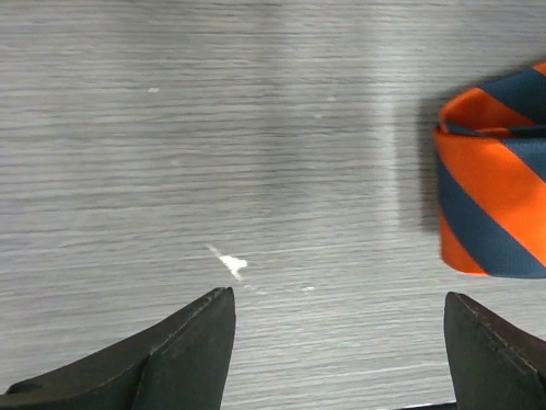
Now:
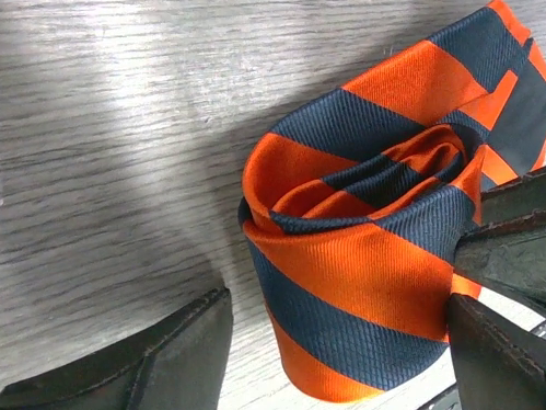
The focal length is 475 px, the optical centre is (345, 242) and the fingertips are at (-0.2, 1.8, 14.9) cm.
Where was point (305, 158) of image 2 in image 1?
[498, 110]
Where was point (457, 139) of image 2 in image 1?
out of view
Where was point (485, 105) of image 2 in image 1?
out of view
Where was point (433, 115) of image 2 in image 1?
out of view
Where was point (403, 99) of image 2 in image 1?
out of view
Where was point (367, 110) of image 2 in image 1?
out of view
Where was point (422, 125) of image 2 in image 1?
out of view
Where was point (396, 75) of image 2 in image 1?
out of view
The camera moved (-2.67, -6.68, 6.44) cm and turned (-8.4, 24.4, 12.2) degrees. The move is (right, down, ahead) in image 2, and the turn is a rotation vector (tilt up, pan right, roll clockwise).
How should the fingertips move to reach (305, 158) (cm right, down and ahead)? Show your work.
In image 1: (498, 110)
Lens distortion: small
Without the rotation = (498, 110) rotated by (8.4, -24.4, -12.2) degrees = (255, 28)
Shift in y = 28 - 158 = -130 px
Pixels from centre = 28 - 242 = -214 px
Depth = (focal length * move down - pixels from centre * move ahead) / shift = (475 * (-6.68) - (-214) * 6.44) / (-130) = (-3173 - (-1378.16)) / (-130) = -1794.84 / (-130) = 13.8 cm
Right of the camera = (x - centre x) * depth / focal length = (305 - 345) * 13.8 / 475 = -1.2 cm
Down from the camera = (y - centre y) * depth / focal length = (158 - 242) * 13.8 / 475 = -2.4 cm
Offset = (right, down, depth) - fingertips = (-1.2, -2.4, 13.8) - (-0.2, 1.8, 14.9) = (-1.0, -4.2, -1.1) cm
Would closing now pinch that exact spot? no
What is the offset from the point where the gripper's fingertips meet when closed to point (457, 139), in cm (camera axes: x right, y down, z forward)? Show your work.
In image 1: out of view, so can't triangulate
Depth by eye ~ 15.7 cm
Right of the camera = (x - centre x) * depth / focal length = (457 - 345) * 15.7 / 475 = 3.7 cm
Down from the camera = (y - centre y) * depth / focal length = (139 - 242) * 15.7 / 475 = -3.4 cm
Offset = (right, down, depth) - fingertips = (3.7, -3.4, 15.7) - (-0.2, 1.8, 14.9) = (3.9, -5.2, 0.8) cm
Would closing now pinch that exact spot? no
